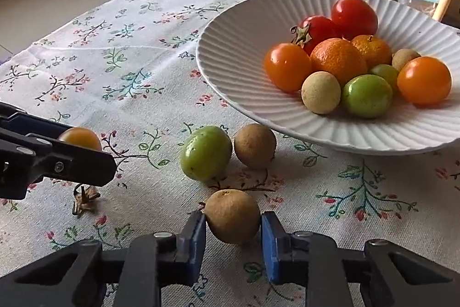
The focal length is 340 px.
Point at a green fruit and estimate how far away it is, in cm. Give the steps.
Location: (205, 152)
Endpoints: (194, 179), (218, 127)
Span in pixels = sqrt((218 - 194)^2 + (179 - 127)^2) = 57 px
Real span: about 3.3 cm
Distance = focal length * real span / span in pixels = 340 * 3.3 / 57 = 19.7 cm
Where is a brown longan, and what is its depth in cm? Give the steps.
Location: (232, 217)
Endpoints: (222, 189), (244, 243)
Span in pixels = sqrt((244 - 222)^2 + (243 - 189)^2) = 58 px
Real span: about 2.5 cm
Distance = focal length * real span / span in pixels = 340 * 2.5 / 58 = 14.7 cm
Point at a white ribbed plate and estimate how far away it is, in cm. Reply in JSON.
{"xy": [235, 58], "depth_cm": 23.2}
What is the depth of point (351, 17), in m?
0.24
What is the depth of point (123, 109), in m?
0.25
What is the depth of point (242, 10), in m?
0.27
